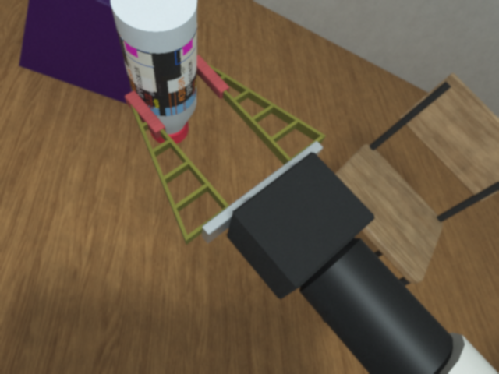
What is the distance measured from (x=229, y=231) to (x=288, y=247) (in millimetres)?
43

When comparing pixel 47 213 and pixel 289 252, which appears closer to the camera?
pixel 289 252

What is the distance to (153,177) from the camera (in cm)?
151.9

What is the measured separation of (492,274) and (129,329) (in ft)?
7.502

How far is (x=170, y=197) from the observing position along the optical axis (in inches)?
8.63

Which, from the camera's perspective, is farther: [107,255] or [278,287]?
[107,255]

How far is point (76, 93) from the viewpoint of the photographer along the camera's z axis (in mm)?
1545

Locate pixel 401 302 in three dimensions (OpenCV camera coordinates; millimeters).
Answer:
(75, 57, 195)

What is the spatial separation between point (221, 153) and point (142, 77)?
5.134 ft

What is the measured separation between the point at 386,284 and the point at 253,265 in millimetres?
74

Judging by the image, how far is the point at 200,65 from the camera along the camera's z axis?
257 millimetres

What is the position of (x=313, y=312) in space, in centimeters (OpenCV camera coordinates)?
(25.1, 49.8, 156.4)

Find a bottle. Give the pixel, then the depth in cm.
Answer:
(161, 58), 20.7 cm

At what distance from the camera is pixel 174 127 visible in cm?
27.6

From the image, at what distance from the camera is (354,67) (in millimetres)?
3120

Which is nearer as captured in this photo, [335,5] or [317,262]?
[317,262]

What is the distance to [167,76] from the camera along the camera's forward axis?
22.2 centimetres

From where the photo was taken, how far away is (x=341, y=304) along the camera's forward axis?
0.644 ft
